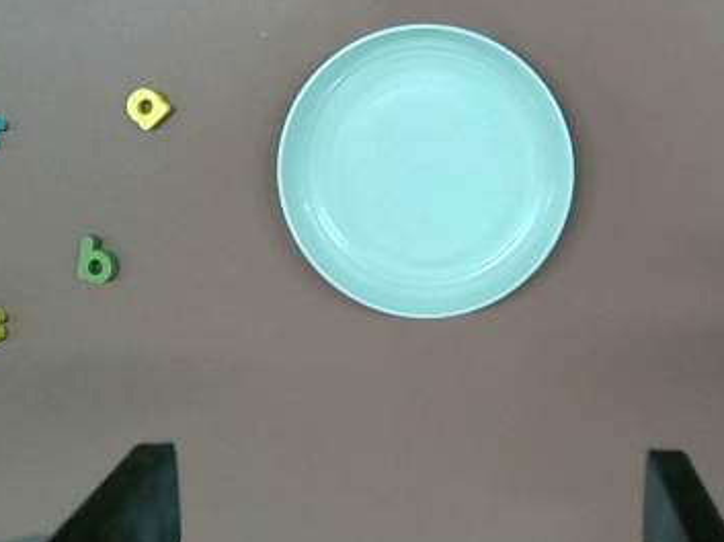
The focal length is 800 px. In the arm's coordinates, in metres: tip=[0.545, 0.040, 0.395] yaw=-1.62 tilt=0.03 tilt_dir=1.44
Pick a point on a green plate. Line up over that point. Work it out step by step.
Green plate: pixel (427, 159)
Going straight down, the gripper lands at: (466, 199)
Offset right in the picture: about -0.026 m
Offset up in the picture: about 0.028 m
Picture right, in the arm's axes = (cos(yaw), sin(yaw)) = (cos(-1.62), sin(-1.62)) = (-0.049, -0.999)
Picture up, in the arm's axes = (-sin(yaw), cos(yaw)) = (0.999, -0.049)
Move = offset right * picture right + offset up * picture up = -0.026 * (-0.049, -0.999) + 0.028 * (0.999, -0.049) = (0.029, 0.025) m
Target = tip + move = (0.545, 0.040) + (0.029, 0.025) = (0.574, 0.065) m
Distance to move = sqrt(0.029^2 + 0.025^2) = 0.038 m
Lined up before the move (within 0.02 m)? 0.038 >= 0.02, so no
